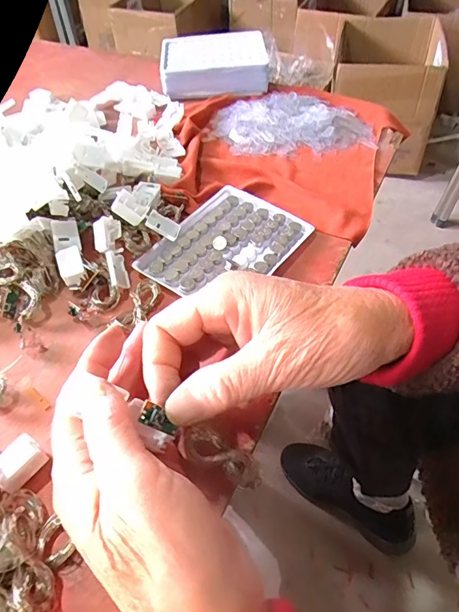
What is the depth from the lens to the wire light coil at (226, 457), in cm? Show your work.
Opposite edges: (179, 435), (260, 478)
True span parallel to the image plane ≈ 5.0 cm
Span in pixels = √((260 - 179)² + (478 - 435)²) = 92 px
Focal length ≈ 430 px
Depth = focal length · true span / span in pixels = 430 · 5.0 / 92 = 23.4 cm
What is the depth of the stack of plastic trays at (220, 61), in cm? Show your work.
Opposite edges: (159, 69), (268, 62)
True span parallel to the image plane ≈ 14.1 cm
Span in pixels = √((268 - 159)² + (69 - 62)²) = 109 px
Depth = focal length · true span / span in pixels = 430 · 14.1 / 109 = 55.6 cm
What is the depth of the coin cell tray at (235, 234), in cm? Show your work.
Opposite edges: (133, 267), (314, 228)
True span parallel to the image plane ≈ 15.2 cm
Span in pixels = √((314 - 133)² + (267 - 228)²) = 185 px
Depth = focal length · true span / span in pixels = 430 · 15.2 / 185 = 35.3 cm
